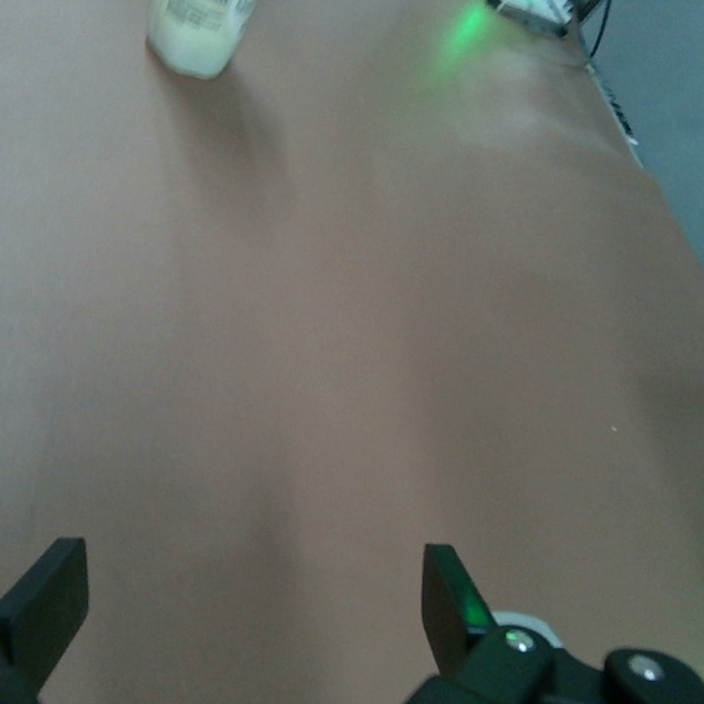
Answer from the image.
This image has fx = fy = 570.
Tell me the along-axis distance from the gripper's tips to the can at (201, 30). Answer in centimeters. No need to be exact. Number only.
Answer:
28
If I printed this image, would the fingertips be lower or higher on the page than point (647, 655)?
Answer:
higher
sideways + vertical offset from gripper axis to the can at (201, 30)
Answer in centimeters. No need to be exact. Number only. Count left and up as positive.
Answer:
6, 28
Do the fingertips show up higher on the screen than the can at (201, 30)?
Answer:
no
